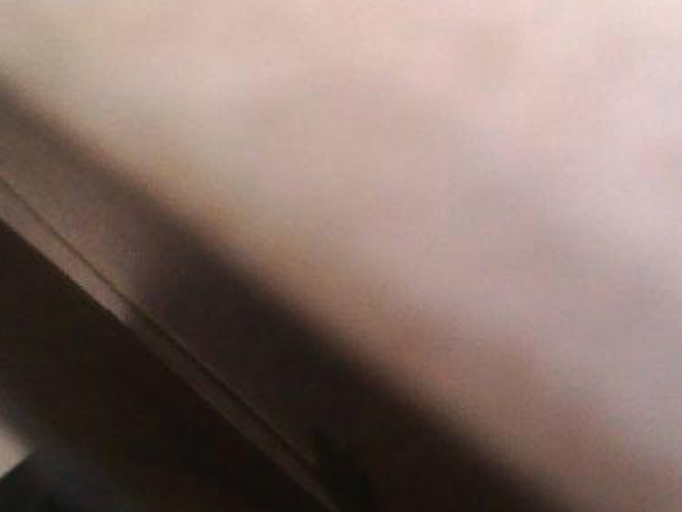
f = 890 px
Operator: Tell me the distance from the camera to the point at (60, 457). I need it in mm. Digits only.
Robot: 105
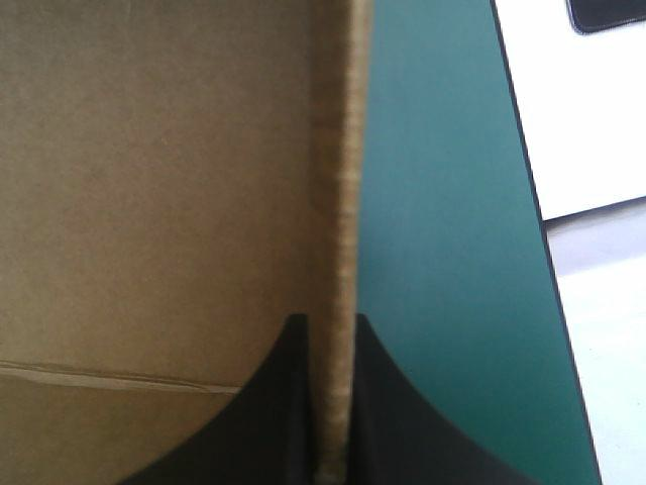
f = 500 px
Operator: Tell me the distance from the camera to the point at (289, 39). I need it in mm. Digits only.
Robot: 155
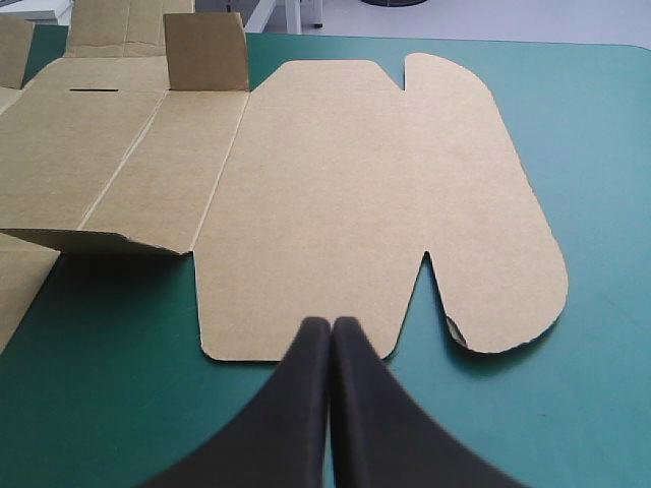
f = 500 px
Operator: Tell me the distance from the camera to the point at (604, 218). I need it in mm. Digits only.
Robot: 405
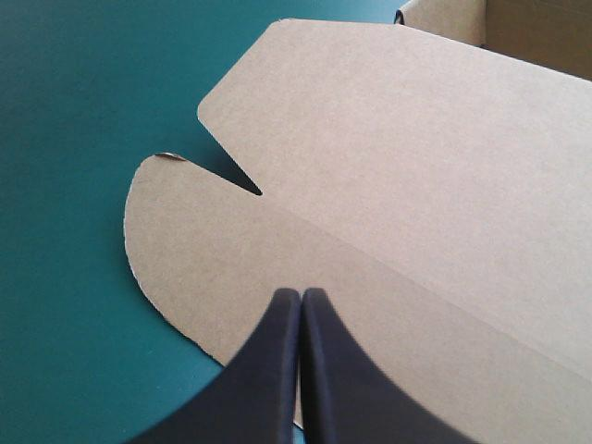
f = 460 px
Operator: Tell me the distance from the camera to the point at (431, 423). I need it in mm. Digits only.
Robot: 65
